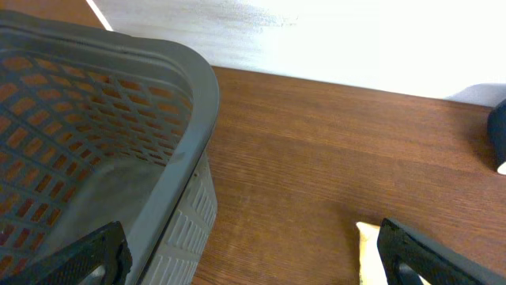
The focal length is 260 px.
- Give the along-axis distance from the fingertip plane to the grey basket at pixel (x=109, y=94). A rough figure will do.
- 23 cm along the approach axis.
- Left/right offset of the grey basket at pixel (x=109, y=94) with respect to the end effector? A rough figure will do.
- Something like 17 cm to the left.
